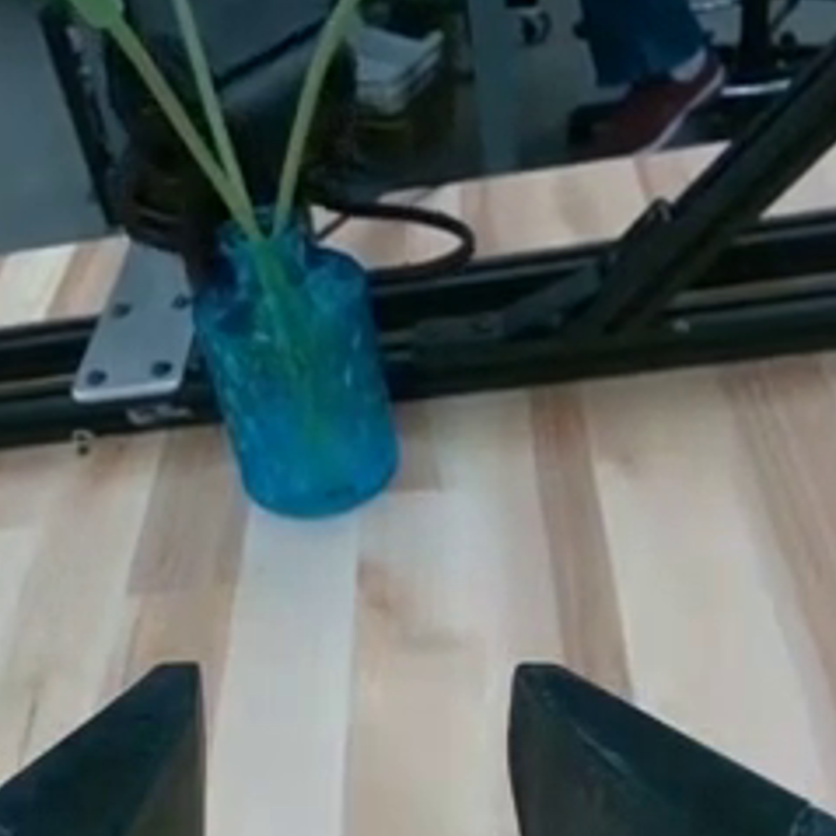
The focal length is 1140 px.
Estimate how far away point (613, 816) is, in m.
0.081
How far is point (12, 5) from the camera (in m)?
4.232
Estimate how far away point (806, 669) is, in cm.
33.6
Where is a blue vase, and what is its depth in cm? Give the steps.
Pixel: (285, 316)
Edge pixels: (269, 242), (322, 517)
Apparent size = √((322 − 269)² + (517 − 242)²) = 280 px
Actual size ≈ 10.4 cm
Depth = focal length × actual size ÷ apparent size = 1140 × 10.4 ÷ 280 = 42.3 cm
